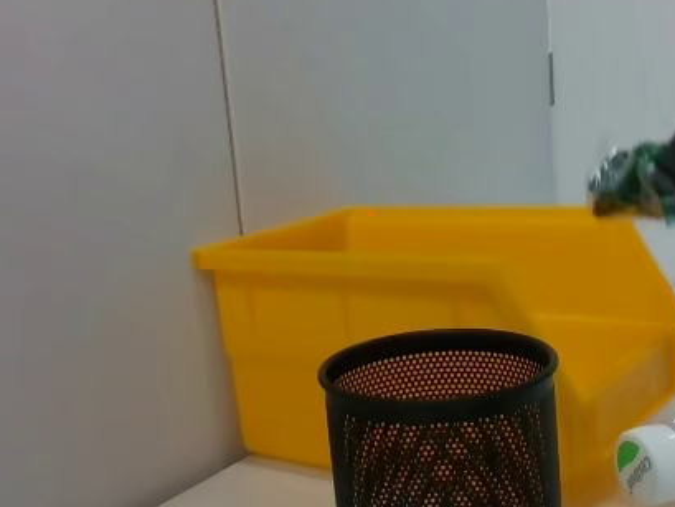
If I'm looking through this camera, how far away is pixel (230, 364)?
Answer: Roughly 54.2 cm.
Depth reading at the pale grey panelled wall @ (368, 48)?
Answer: 65.1 cm, roughly.
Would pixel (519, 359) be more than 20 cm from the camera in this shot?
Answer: Yes
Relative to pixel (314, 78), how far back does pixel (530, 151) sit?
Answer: That's about 24.3 cm.
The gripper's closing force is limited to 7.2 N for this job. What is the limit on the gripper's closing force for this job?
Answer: The closing force is limited to 7.2 N.
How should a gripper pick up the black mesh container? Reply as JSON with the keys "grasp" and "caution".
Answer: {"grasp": "pinch the rim with one finger inside and one outside", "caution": "use gentle force so the mesh wall does not bend"}
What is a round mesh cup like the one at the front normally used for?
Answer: It is normally used for holding pens, pencils and other small desk items.
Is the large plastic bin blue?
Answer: No, it isn't.
